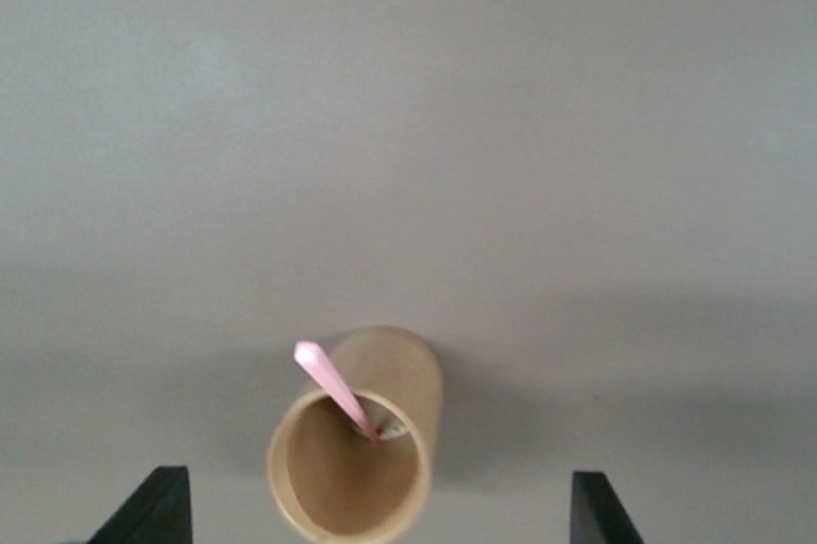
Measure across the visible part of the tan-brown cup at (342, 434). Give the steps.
Actual span ≈ 8.0 cm
Edge pixels: (277, 426), (434, 447)
Span in the image = √((434 − 277)² + (447 − 426)²) = 158 px
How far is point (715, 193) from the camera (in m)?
0.41
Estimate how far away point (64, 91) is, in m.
0.42
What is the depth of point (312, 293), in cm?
43.2
